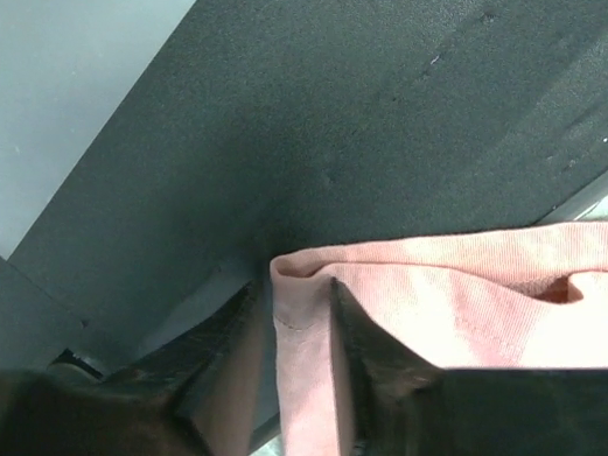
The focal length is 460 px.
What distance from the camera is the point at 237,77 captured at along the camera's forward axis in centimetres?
12.7

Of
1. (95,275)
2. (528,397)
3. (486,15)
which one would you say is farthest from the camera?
(95,275)

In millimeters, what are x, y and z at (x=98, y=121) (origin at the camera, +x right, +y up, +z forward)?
(-60, 31, 136)

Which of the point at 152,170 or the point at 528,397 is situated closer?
the point at 528,397

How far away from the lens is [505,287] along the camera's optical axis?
145mm

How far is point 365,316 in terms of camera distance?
10.9cm

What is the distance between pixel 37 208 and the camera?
0.488ft

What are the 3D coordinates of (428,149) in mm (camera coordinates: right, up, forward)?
(36, 23, 132)

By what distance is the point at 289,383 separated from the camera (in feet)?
0.558

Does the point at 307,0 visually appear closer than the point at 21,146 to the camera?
Yes

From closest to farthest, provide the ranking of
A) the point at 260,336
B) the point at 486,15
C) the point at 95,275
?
the point at 486,15, the point at 260,336, the point at 95,275

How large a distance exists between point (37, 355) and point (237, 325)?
0.116 m

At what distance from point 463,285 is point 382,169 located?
0.045 meters

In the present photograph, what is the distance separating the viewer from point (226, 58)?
0.412ft

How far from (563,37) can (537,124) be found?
0.022 m

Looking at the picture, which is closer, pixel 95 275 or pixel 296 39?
pixel 296 39

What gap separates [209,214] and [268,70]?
48 millimetres

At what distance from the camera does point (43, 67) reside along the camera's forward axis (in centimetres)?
13.1

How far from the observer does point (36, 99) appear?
0.441 ft

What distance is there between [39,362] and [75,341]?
0.067 ft

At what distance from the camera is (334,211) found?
0.467 ft

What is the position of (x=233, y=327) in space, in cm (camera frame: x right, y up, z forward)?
(-1.5, -2.2, 10.2)

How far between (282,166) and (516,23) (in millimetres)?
73
